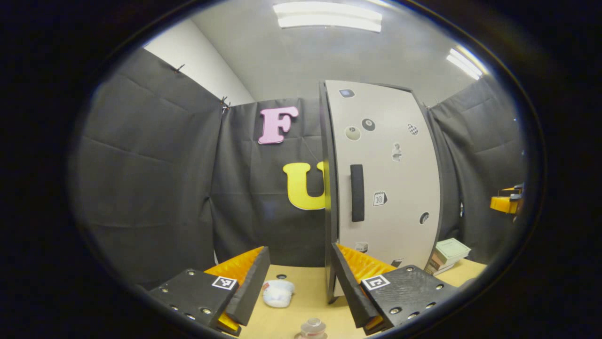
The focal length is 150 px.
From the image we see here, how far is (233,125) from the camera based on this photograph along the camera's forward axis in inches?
12.89

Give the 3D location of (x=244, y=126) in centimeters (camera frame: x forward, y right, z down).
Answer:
(32.9, -13.4, -12.5)

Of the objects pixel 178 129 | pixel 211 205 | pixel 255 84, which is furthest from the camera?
pixel 255 84

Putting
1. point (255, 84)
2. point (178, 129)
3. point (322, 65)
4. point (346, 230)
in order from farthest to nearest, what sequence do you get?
1. point (255, 84)
2. point (322, 65)
3. point (178, 129)
4. point (346, 230)

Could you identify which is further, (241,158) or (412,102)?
(241,158)

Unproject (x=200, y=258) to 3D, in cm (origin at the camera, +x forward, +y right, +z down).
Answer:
(20.2, -19.8, 19.5)

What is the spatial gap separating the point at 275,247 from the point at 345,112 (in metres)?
0.292

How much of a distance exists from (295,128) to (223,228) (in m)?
0.293

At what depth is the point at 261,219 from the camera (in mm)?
275

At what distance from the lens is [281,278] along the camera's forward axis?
21.4 cm

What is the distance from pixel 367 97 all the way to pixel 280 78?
712 millimetres

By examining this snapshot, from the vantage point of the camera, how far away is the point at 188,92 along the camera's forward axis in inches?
8.58

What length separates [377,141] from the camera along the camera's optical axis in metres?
0.138

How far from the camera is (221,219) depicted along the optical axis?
10.47 inches

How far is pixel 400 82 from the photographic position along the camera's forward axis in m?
0.584

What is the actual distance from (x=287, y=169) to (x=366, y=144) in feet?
0.609

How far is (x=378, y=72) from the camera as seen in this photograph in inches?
21.82

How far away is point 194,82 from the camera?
22.6 centimetres

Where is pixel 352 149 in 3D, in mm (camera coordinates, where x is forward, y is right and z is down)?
(137, 51, -25)

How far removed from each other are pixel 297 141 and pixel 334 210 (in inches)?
8.76

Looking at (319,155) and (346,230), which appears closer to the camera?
(346,230)

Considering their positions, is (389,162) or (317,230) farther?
(317,230)

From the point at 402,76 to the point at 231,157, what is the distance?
96.4 cm
